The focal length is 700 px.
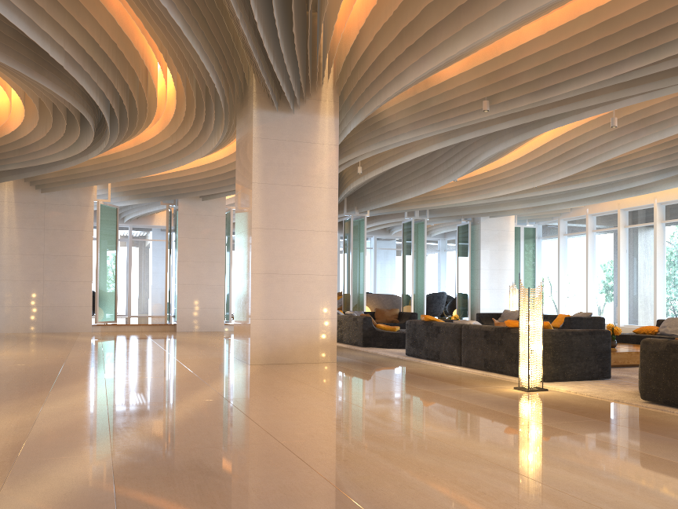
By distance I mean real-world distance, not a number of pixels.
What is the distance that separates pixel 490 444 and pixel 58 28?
6238 millimetres

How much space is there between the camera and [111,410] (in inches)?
223

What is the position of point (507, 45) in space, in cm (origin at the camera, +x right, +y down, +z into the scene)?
(204, -253, 843)

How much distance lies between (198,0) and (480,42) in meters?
2.95

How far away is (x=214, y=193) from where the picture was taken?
17.6 metres

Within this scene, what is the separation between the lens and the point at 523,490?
3.26 meters

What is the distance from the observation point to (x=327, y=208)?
10032 millimetres

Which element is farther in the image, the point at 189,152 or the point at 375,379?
the point at 189,152

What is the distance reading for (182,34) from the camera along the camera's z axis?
745cm

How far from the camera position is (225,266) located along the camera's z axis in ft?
65.6

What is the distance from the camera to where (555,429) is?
4.83 metres

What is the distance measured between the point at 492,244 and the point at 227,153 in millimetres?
10110

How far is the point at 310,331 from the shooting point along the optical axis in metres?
9.85

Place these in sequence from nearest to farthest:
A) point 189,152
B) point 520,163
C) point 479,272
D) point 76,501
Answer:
point 76,501 < point 189,152 < point 520,163 < point 479,272

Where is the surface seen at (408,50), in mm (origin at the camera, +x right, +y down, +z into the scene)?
(802, -2335, 8069)

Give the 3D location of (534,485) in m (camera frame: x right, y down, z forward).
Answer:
(0.96, 1.14, 3.34)

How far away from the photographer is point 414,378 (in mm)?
7997

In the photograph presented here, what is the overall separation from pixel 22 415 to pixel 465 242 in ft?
59.4

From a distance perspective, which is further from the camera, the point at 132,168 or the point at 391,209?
the point at 391,209

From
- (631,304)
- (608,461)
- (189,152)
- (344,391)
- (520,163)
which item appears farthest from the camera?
(631,304)

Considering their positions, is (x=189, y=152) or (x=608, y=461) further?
(x=189, y=152)

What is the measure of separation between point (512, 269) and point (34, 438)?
1905 cm

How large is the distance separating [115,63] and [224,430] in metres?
5.67
